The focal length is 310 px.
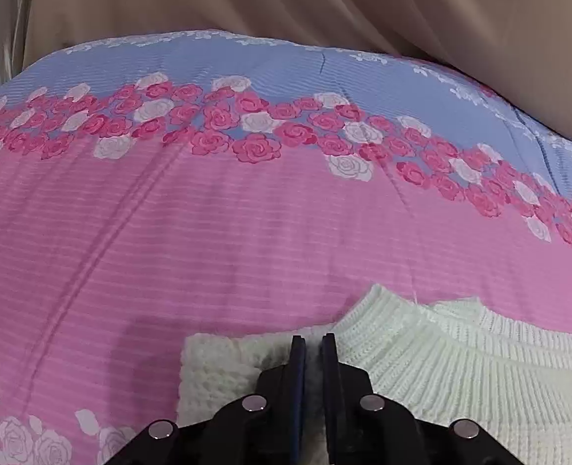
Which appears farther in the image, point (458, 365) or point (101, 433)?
point (458, 365)

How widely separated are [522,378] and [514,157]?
30.5 centimetres

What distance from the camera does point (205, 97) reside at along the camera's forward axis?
263 mm

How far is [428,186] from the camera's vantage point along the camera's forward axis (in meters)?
0.227

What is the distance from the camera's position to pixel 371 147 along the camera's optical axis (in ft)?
0.815

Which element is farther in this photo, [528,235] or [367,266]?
[528,235]

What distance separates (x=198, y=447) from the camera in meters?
0.065

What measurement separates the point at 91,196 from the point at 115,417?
142mm

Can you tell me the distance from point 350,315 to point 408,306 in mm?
31

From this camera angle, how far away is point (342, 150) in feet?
0.786

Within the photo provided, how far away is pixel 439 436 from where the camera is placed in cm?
6.1

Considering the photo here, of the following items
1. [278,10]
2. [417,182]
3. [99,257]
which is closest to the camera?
[99,257]

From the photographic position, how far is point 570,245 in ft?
0.713

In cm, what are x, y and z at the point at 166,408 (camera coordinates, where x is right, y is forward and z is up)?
(-5.3, 10.8, -7.3)

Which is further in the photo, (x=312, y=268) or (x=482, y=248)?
(x=482, y=248)

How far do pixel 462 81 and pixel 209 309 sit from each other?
1.774ft

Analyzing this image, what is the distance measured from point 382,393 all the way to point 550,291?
0.185m

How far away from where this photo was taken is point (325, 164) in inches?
8.80

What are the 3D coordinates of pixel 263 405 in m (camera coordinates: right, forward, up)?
(-0.007, 0.074, -0.047)

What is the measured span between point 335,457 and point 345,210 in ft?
0.506

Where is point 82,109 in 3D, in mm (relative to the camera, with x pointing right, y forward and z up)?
(-215, 250, 134)

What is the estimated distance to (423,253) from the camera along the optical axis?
180 mm

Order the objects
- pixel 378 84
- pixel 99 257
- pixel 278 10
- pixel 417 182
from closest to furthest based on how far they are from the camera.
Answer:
pixel 99 257 < pixel 417 182 < pixel 378 84 < pixel 278 10
